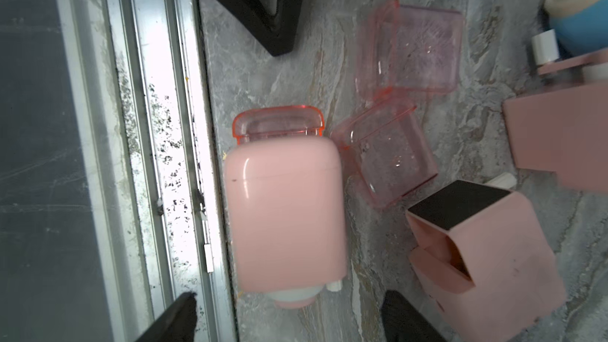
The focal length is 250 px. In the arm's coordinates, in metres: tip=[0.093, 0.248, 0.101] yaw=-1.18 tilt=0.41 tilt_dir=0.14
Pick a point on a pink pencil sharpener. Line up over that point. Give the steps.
Pink pencil sharpener: pixel (285, 217)
Spot straight below the gripper: (287, 273)
Error right in the picture: about -0.001 m
Error up in the picture: about 0.026 m
Picture right, in the arm's axes = (cos(yaw), sin(yaw)) = (cos(-1.18), sin(-1.18)) = (0.381, -0.925)
Picture up, in the arm's axes = (-sin(yaw), cos(yaw)) = (0.925, 0.381)
Move = error right * picture right + error up * picture up = -0.001 * (0.381, -0.925) + 0.026 * (0.925, 0.381) = (0.024, 0.011) m
Target = tip + move = (0.093, 0.248) + (0.024, 0.011) = (0.117, 0.259) m
Distance to move = sqrt(0.024^2 + 0.011^2) = 0.026 m
Lined up to begin with (within 0.02 m)? 0.026 >= 0.02, so no
